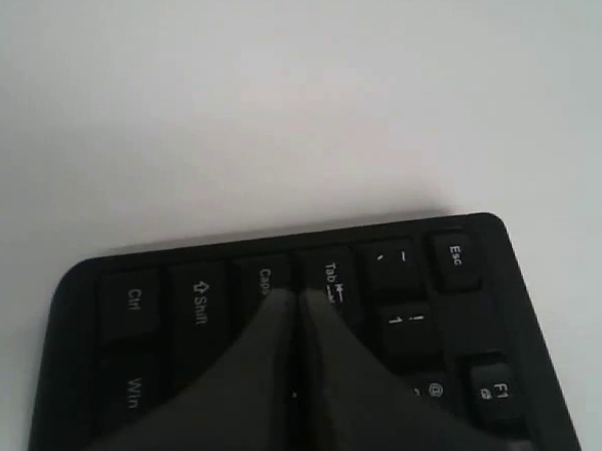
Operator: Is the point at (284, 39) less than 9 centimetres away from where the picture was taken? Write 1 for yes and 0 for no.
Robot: 0
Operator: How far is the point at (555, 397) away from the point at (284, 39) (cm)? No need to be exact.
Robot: A string stretched from the point at (555, 397) to the point at (284, 39) would measure 15 centimetres.
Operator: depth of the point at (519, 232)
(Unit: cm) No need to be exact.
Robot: The point at (519, 232) appears at a camera distance of 17 centimetres.
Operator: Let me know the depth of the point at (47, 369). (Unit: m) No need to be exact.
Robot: In camera coordinates, the point at (47, 369) has a depth of 0.14 metres.
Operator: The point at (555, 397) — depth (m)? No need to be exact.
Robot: The estimated depth of the point at (555, 397) from the camera is 0.14 metres.
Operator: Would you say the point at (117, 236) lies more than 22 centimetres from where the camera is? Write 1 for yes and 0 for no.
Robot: 0
